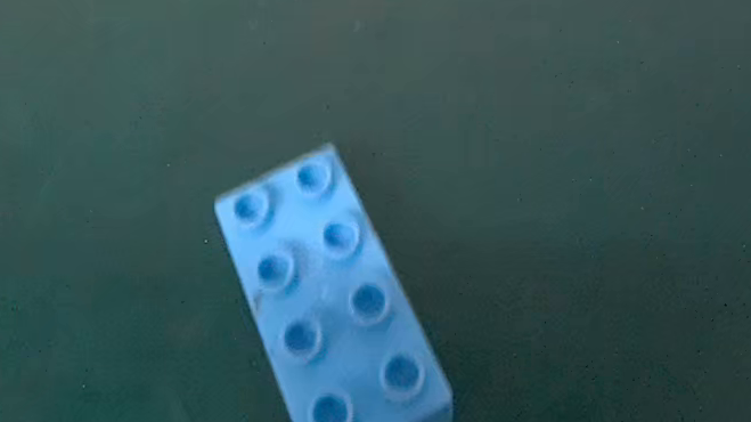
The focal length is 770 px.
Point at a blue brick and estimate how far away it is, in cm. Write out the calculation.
Pixel: (352, 360)
Opposite edges: (264, 348), (399, 284)
Span in pixels = sqrt((399 - 264)^2 + (348 - 284)^2) = 149 px
Physical span: about 3.2 cm
Distance = focal length * physical span / span in pixels = 770 * 3.2 / 149 = 16.5 cm
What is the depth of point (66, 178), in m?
0.22
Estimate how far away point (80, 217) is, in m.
0.21
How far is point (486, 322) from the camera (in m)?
0.19
